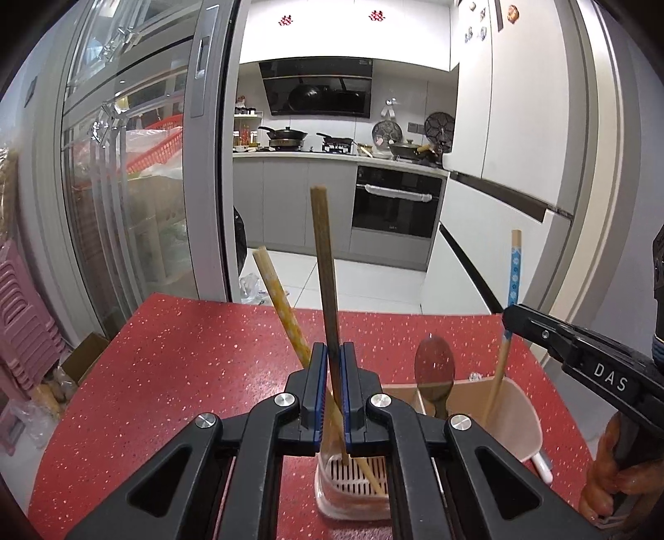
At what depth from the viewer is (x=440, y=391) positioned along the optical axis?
16.5 cm

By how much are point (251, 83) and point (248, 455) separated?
267.9 cm

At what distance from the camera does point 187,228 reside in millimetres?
401

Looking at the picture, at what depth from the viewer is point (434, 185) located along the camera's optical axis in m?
1.599

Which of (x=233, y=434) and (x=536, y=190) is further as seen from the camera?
(x=536, y=190)

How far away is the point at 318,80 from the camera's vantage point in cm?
163.2

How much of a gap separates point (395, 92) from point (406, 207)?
1095 millimetres

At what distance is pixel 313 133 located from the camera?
198.3 centimetres

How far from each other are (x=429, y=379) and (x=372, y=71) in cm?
229.9

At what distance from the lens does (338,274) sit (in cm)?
178.2

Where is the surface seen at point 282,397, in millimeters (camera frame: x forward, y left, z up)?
(80, 18, -39)

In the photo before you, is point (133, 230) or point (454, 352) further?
point (133, 230)

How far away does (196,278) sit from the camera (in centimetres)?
45.1

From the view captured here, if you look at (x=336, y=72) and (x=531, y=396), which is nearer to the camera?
(x=531, y=396)

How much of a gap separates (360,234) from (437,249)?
2.343 feet

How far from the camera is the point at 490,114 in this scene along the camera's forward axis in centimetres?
60.8

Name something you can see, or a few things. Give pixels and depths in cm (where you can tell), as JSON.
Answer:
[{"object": "pink utensil holder", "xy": [521, 420], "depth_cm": 14.0}, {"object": "dark red spoon", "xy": [434, 366], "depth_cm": 16.7}, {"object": "red tabletop", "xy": [166, 374], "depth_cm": 28.9}, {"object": "dark brown chopstick", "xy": [323, 266]}, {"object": "pale patterned chopstick", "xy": [283, 305]}]

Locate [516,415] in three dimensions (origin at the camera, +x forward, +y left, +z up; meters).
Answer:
(0.145, -0.145, -0.104)
